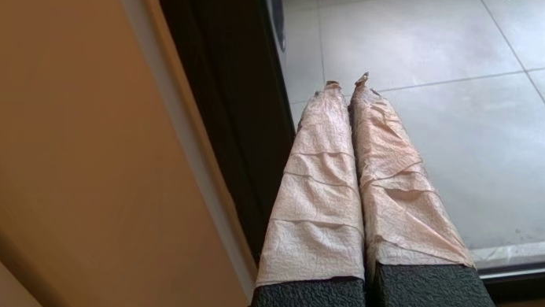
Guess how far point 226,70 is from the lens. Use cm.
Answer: It's roughly 65cm from the lens.
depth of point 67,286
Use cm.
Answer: It's roughly 82cm from the lens.
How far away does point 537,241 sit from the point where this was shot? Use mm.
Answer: About 1087mm.
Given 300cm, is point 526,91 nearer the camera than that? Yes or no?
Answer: yes
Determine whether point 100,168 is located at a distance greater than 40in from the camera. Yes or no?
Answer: no
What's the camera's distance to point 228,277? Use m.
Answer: Somewhere near 0.78m.
